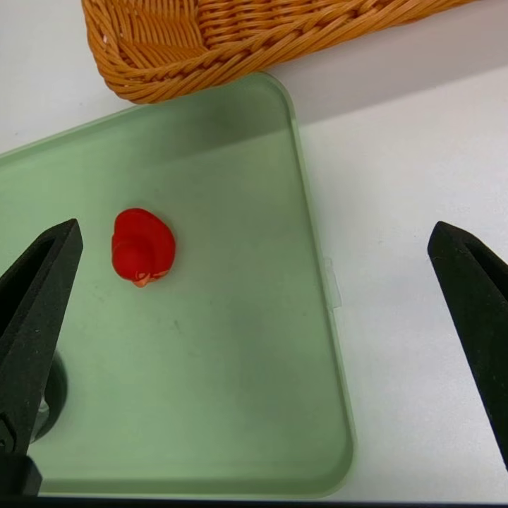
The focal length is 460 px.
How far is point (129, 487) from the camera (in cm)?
33.7
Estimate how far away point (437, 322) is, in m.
0.264
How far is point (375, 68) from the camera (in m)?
0.277
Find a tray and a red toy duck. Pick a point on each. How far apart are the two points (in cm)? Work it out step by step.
Tray: pixel (205, 413), depth ≈ 31.6 cm
Red toy duck: pixel (142, 235), depth ≈ 30.4 cm
Difference in the image plane ≈ 13.0 cm
Depth difference = 31.6 − 30.4 = 1.2 cm
Straight-line distance = √(difference in the image plane² + depth difference²) = √(13.0² + 1.2²) = 13.1 cm
